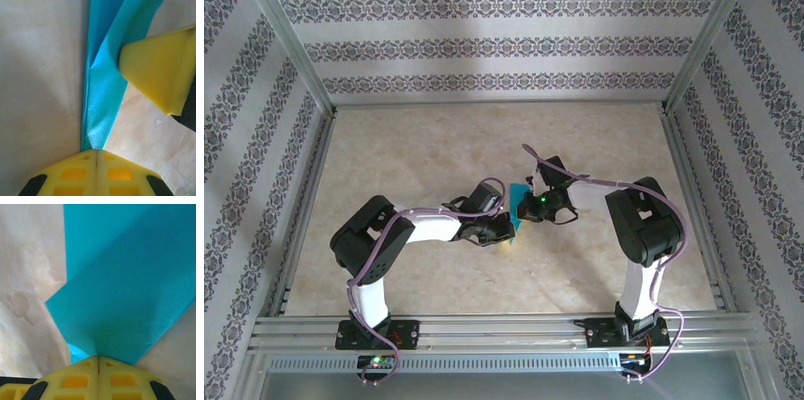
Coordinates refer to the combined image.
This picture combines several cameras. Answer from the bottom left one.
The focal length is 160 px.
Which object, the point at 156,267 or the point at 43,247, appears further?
the point at 43,247

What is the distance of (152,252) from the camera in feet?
0.20

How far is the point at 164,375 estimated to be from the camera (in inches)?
2.85

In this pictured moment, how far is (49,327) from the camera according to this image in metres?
0.12

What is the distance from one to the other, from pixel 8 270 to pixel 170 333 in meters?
0.14

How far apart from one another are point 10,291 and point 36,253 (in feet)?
0.19

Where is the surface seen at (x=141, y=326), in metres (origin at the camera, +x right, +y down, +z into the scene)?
(0.020, 0.011, 0.072)

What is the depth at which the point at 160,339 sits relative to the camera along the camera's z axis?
7.0cm

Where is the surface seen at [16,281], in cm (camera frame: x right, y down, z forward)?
(-6.9, -1.7, 13.5)

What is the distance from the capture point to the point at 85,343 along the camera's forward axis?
9.3cm

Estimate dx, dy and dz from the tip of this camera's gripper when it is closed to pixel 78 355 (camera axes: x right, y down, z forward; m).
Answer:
(-0.012, -0.003, 0.008)

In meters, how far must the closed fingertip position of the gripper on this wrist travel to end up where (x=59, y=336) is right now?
0.04

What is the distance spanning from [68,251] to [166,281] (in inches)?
2.10

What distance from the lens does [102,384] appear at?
61mm

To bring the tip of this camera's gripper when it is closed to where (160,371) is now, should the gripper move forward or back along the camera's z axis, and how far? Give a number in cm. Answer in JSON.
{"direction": "back", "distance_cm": 2.0}

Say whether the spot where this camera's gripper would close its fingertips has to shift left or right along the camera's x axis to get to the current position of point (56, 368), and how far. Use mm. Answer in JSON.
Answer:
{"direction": "left", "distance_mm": 34}

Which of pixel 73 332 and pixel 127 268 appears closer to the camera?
pixel 127 268

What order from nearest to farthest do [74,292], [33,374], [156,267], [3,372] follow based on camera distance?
[156,267] < [74,292] < [33,374] < [3,372]

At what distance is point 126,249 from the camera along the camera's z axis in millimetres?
66

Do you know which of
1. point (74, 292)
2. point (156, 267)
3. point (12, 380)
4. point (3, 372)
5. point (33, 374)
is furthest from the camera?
point (3, 372)

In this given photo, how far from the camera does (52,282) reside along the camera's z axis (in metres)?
0.10

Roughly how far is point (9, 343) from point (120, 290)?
163 millimetres

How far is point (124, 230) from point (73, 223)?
3.0 centimetres

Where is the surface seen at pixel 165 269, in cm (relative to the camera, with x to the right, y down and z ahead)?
(2.5, -1.2, 6.0)

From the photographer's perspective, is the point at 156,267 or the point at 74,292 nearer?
the point at 156,267

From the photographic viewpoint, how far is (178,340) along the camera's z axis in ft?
0.21

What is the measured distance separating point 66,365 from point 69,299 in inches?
2.22
